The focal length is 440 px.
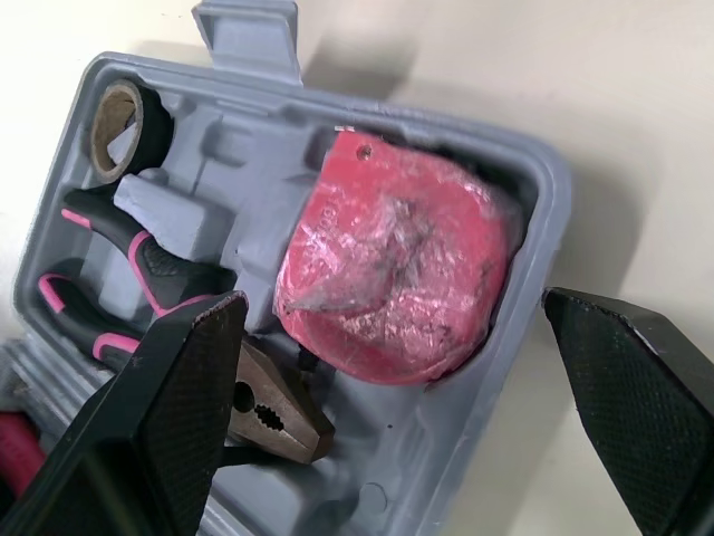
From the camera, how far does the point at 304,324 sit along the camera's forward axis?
0.11 meters

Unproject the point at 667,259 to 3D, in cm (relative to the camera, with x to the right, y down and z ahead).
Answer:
(6.2, -0.2, 8.7)

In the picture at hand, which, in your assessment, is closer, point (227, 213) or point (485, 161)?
point (485, 161)

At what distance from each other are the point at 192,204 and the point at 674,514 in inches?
5.63

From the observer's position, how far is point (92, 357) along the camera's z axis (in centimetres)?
16.3

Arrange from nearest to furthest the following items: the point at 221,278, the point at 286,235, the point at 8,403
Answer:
the point at 286,235 < the point at 221,278 < the point at 8,403

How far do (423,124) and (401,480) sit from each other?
0.09m

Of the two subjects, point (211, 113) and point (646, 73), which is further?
point (211, 113)

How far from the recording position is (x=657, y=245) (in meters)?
0.09

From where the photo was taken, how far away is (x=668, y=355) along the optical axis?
0.212ft

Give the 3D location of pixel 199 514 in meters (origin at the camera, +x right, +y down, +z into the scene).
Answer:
(-0.027, 0.041, 0.071)

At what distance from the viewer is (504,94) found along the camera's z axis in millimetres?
108

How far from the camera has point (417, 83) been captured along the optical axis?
12.1cm

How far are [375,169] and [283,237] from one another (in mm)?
33

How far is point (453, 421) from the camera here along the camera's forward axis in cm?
9.4

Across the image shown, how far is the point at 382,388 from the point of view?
0.362 feet

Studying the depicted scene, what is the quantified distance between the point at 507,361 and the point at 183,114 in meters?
0.15

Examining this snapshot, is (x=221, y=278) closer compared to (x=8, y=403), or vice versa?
(x=221, y=278)

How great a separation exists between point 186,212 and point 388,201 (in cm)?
7.8

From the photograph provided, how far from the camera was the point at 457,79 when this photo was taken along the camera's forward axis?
4.54 inches

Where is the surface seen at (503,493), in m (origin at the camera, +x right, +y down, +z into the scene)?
(0.032, 0.050, 0.095)

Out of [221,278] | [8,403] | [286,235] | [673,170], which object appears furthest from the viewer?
[8,403]

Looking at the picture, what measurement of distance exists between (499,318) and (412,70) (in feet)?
0.25
